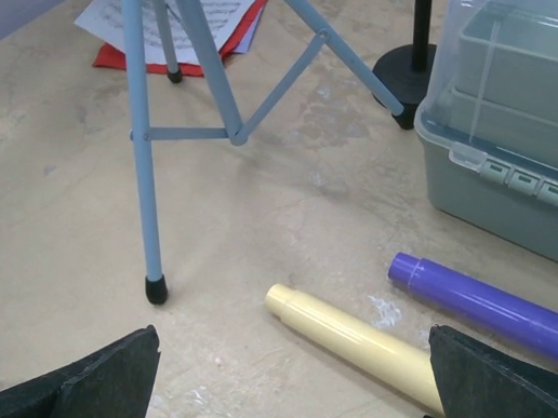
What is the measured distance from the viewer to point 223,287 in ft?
1.424

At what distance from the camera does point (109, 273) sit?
469 mm

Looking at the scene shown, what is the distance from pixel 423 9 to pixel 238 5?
1.079ft

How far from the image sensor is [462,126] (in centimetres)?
32.6

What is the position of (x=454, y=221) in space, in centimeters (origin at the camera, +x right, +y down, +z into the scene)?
(16.2, 1.2, 42.5)

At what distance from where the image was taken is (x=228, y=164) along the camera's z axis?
1.717 feet

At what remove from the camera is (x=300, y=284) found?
42.0cm

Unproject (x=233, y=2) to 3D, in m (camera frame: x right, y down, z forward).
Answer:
(-0.068, -0.308, 0.711)

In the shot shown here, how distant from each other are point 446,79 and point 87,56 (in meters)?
0.569

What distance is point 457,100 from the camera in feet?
1.045

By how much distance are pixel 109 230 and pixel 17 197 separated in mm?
143

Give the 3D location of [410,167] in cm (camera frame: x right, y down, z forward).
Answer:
(13.4, -4.1, 47.2)

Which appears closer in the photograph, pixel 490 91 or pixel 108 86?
pixel 490 91

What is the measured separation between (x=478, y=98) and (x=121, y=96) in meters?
0.478

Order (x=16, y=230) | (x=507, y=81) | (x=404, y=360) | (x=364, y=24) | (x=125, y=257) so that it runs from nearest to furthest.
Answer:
(x=507, y=81), (x=404, y=360), (x=125, y=257), (x=16, y=230), (x=364, y=24)

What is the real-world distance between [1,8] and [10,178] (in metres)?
0.366

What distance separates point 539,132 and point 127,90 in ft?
1.697

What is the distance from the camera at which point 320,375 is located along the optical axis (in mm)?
370

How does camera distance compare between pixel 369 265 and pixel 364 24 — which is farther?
pixel 364 24

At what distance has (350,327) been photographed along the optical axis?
1.169 feet

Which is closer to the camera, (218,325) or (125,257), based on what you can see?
(218,325)

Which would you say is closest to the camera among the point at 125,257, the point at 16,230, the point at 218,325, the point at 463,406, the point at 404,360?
the point at 463,406

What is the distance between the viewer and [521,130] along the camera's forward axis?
29.9 cm
